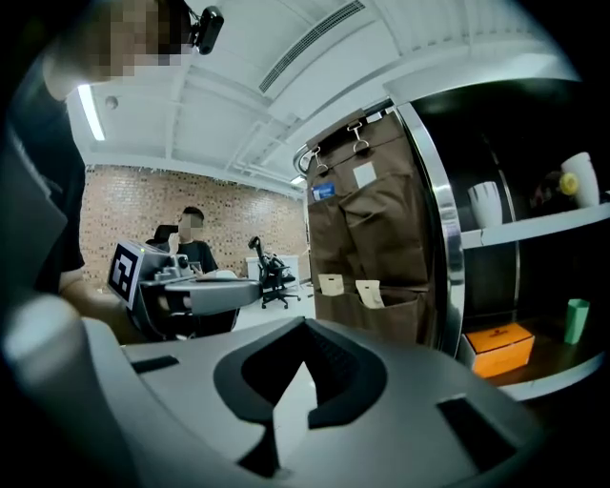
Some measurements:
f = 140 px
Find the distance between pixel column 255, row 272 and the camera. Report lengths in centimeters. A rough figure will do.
261 centimeters
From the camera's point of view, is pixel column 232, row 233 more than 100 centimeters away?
yep
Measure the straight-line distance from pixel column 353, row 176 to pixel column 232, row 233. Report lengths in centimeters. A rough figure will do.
281 centimeters
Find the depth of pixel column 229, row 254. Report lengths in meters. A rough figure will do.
2.54 meters
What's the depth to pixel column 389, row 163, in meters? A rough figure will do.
0.22 meters
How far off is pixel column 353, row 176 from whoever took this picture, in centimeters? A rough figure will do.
27 centimeters
